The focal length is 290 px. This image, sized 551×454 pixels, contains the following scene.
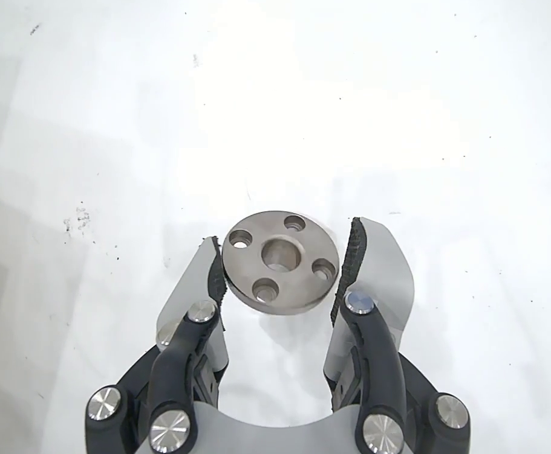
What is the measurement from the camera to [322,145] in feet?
0.54

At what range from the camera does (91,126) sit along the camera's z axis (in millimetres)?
209

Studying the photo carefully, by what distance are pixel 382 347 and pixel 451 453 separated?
26 millimetres

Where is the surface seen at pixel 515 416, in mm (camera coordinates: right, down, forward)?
(118, 95, 129)

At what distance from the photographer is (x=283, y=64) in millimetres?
172

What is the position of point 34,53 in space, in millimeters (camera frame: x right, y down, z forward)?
(-190, -137, 230)

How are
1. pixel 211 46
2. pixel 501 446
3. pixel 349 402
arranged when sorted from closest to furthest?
pixel 349 402 → pixel 501 446 → pixel 211 46

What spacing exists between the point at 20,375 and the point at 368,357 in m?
0.27

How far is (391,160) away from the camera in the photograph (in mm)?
153

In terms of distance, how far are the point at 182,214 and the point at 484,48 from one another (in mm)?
192

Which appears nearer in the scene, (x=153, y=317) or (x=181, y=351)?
(x=181, y=351)

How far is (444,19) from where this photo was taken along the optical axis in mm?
148

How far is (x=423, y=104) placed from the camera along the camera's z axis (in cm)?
15.0

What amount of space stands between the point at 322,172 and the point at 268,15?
0.10 meters

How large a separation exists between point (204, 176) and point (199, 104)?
1.83 inches

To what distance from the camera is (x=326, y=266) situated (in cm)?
11.7

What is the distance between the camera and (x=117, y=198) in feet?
0.66

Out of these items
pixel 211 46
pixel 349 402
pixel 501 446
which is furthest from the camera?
pixel 211 46

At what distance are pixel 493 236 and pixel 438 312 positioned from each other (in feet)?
0.16

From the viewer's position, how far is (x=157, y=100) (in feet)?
0.64

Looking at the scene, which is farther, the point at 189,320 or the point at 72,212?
the point at 72,212

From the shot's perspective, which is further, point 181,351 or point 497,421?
point 497,421

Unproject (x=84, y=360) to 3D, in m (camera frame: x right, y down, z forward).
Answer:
(-0.133, 0.093, 0.200)
